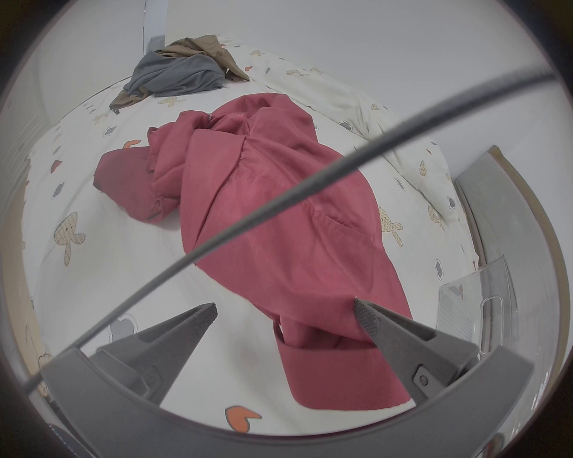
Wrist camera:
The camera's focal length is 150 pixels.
Which of these is closer to the viewer: the spot at 340,123 or the spot at 150,271?
Options: the spot at 340,123 | the spot at 150,271
the spot at 150,271
Quick one: depth of the spot at 388,168?
Options: 36.6 cm | 55.1 cm
36.6 cm
Can you estimate how far the spot at 388,168 is from the spot at 150,271?
Options: 53.3 cm | 79.5 cm
53.3 cm
distance camera the spot at 241,149
Options: 11.0 cm | 6.2 cm
11.0 cm
